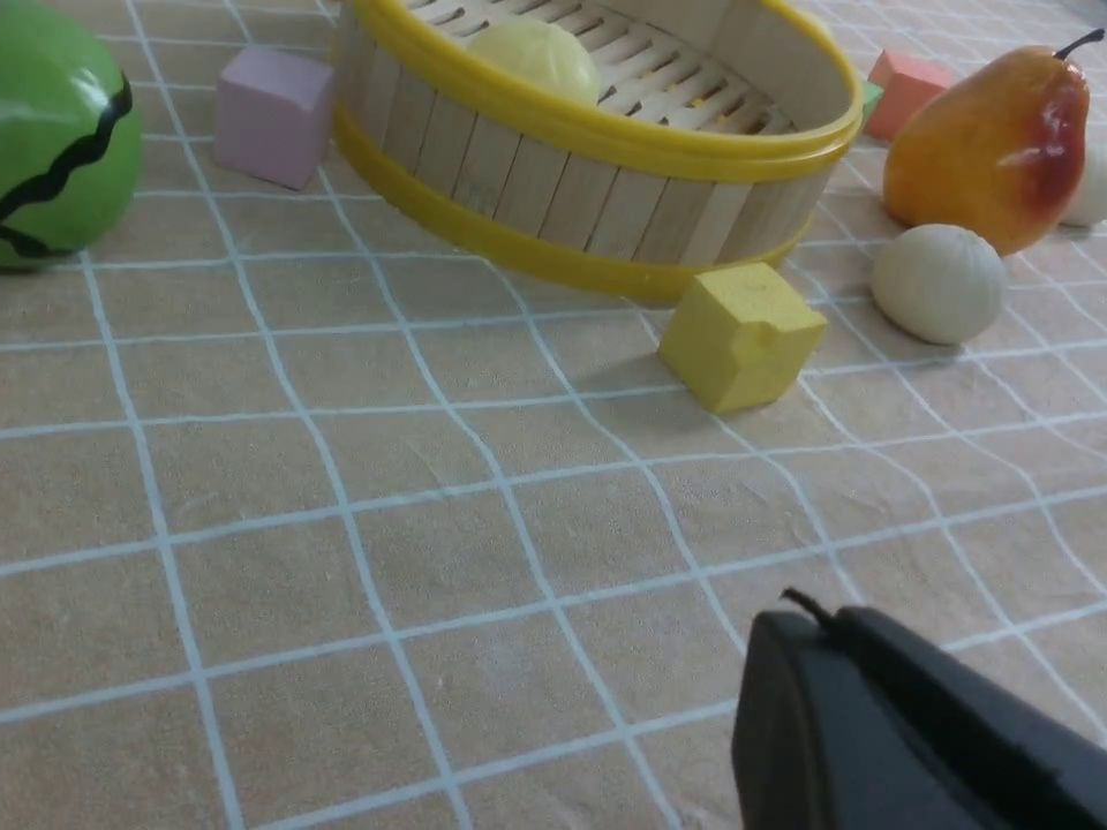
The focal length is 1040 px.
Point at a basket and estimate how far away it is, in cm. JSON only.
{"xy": [633, 191], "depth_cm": 35.4}
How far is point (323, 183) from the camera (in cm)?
38.8
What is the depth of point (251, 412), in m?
0.293
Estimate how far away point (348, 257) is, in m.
0.358
